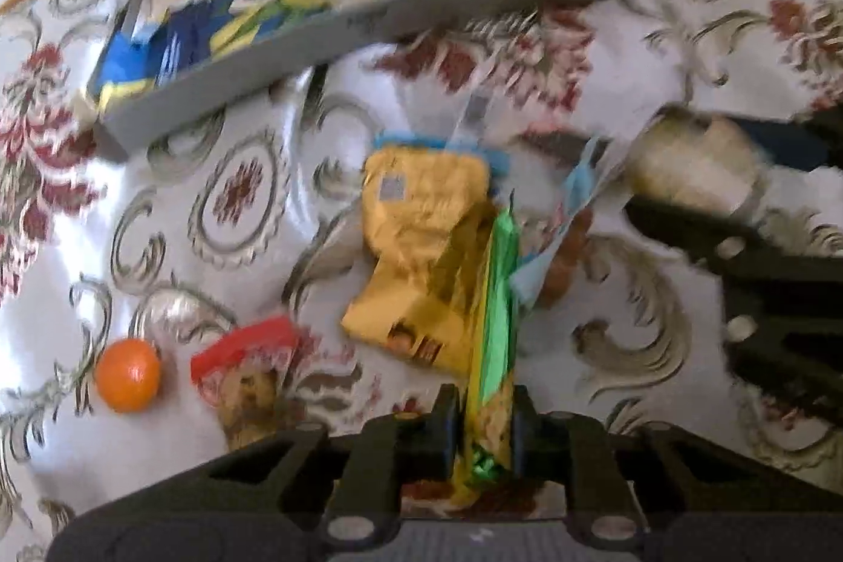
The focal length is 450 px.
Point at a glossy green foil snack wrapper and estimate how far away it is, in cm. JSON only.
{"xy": [487, 405], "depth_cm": 12.5}
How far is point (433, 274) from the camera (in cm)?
19.4
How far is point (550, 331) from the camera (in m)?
0.195
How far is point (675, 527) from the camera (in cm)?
5.6
